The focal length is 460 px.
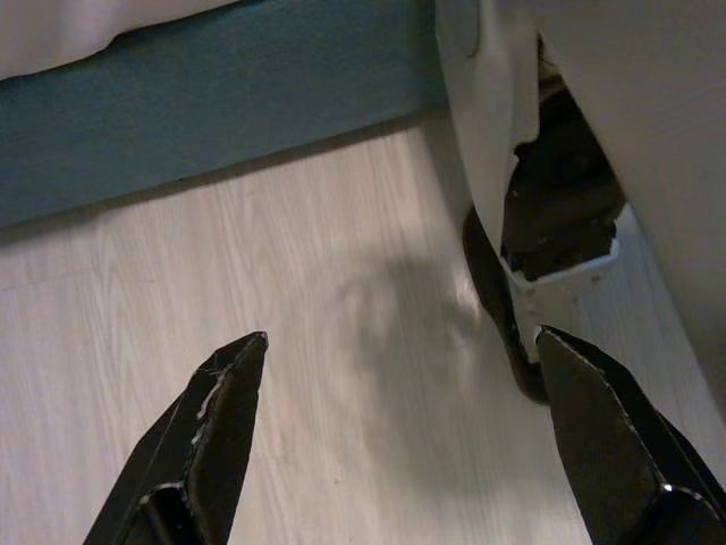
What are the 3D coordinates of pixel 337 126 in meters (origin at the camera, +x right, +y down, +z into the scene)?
(-0.028, -0.142, 0.456)

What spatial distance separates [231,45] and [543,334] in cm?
29.6

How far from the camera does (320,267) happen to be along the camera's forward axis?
0.526 meters

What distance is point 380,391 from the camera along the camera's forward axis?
1.653 ft

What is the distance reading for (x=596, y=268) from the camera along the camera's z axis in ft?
0.888

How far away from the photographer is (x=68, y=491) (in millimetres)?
564

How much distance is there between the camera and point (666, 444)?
0.071 metres

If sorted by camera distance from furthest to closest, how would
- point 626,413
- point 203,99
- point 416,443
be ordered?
point 416,443 → point 203,99 → point 626,413

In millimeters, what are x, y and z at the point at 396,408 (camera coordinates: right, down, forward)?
(33, 148, 498)

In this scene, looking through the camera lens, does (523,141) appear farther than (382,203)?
No

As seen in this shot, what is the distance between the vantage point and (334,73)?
0.368m

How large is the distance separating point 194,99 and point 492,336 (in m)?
0.349

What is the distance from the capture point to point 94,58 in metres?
0.295

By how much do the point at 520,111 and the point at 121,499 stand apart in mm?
170

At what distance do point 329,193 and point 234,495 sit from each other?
45.7cm

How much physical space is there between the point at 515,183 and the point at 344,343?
343mm

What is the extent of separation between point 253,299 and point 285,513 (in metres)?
0.241

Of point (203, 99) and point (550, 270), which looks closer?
point (550, 270)

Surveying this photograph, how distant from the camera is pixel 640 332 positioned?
0.439m

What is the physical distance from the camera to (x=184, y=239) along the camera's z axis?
56.5 centimetres

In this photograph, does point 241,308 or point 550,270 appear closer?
point 550,270

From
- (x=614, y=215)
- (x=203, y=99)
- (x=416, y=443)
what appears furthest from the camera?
(x=416, y=443)

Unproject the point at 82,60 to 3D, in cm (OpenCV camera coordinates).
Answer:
(-18.0, -13.3, 29.2)
